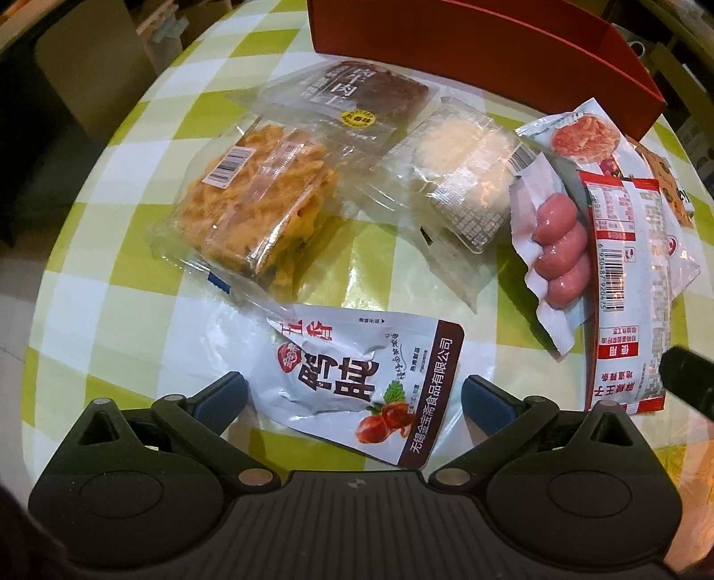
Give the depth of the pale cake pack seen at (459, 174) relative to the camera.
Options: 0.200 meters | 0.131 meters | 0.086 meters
0.131 meters
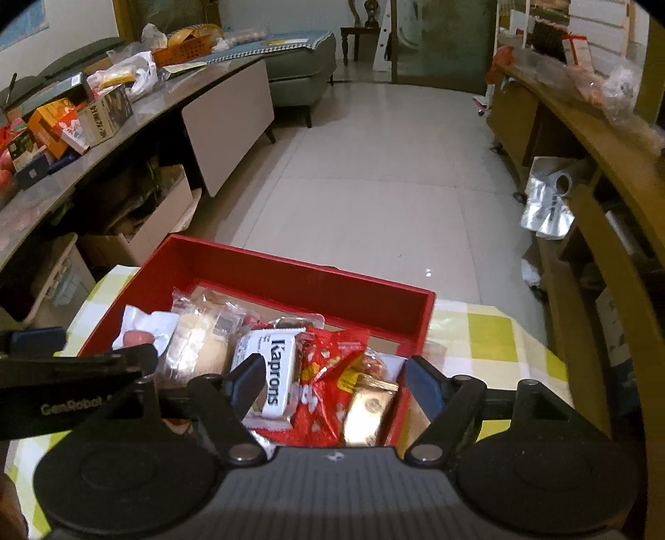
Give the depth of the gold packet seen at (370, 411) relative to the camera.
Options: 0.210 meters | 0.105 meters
0.210 meters
